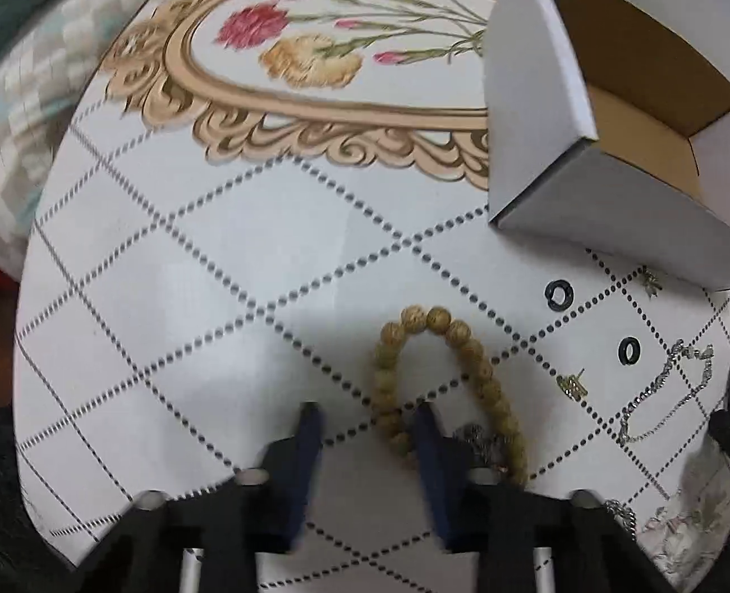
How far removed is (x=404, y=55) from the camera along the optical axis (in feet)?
0.479

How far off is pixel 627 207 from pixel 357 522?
15.6 centimetres

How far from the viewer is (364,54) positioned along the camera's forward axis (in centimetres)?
14.6

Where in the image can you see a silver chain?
(660,398)

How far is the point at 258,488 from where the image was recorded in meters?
0.073

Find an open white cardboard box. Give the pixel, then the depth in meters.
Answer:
(559, 187), 0.090 meters

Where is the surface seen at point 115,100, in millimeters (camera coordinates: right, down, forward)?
(-149, -123, 142)

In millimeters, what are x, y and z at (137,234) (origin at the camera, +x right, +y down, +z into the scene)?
(-104, -31, 132)

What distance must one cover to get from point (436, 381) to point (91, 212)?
7.31 inches

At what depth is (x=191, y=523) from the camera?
61mm

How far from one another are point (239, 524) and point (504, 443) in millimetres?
106

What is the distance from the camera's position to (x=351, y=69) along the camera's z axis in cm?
14.4

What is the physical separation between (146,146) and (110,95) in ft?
0.226

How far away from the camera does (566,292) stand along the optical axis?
131mm

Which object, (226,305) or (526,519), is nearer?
(526,519)

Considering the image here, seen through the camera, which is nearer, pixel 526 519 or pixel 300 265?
pixel 526 519

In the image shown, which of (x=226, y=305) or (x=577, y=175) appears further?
(x=226, y=305)

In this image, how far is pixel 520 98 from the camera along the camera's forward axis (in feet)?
0.331

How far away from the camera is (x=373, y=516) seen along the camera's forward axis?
0.120m

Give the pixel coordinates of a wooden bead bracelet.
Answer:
(439, 373)
